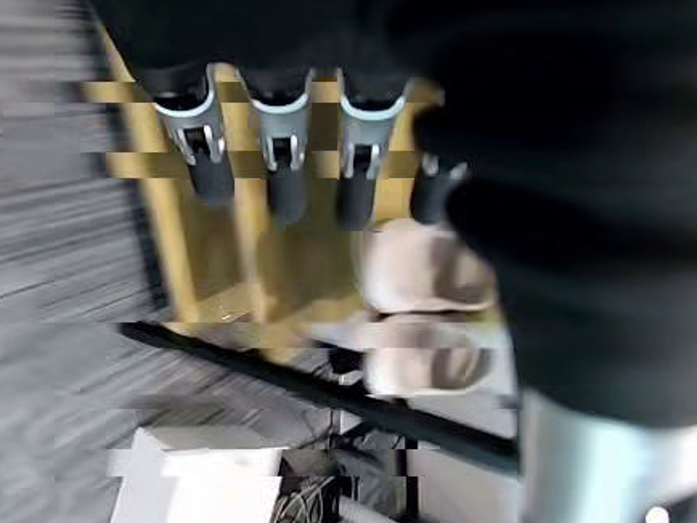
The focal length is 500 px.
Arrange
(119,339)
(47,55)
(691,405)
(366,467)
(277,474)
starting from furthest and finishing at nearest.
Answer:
(366,467)
(277,474)
(119,339)
(47,55)
(691,405)

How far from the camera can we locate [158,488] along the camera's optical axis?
0.816 m

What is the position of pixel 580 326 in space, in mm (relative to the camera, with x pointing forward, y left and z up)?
(105, -50, -14)

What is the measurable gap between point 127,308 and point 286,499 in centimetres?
62.8

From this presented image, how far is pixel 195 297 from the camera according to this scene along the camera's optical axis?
0.807 metres

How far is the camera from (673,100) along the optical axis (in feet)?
0.217

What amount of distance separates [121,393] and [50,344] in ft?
0.482

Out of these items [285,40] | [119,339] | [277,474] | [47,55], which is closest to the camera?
[285,40]

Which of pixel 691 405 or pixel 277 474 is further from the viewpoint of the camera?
pixel 277 474

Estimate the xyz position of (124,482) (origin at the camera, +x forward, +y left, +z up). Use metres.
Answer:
(0.855, 0.377, -0.375)

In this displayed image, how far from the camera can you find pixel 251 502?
2.961 feet

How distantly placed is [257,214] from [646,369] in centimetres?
57.3

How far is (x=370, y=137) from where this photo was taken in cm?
14.4

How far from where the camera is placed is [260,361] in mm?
639

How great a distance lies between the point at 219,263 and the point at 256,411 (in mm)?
396

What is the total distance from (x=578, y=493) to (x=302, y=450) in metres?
1.137

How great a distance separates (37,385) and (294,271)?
410 millimetres

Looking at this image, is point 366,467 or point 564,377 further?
point 366,467

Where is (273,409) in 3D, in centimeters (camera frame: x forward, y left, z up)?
(111.9, 16.5, -33.4)

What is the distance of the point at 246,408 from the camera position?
1.060 m

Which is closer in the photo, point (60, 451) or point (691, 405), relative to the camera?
point (691, 405)

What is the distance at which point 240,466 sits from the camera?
2.863 feet

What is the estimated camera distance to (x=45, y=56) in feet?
2.314
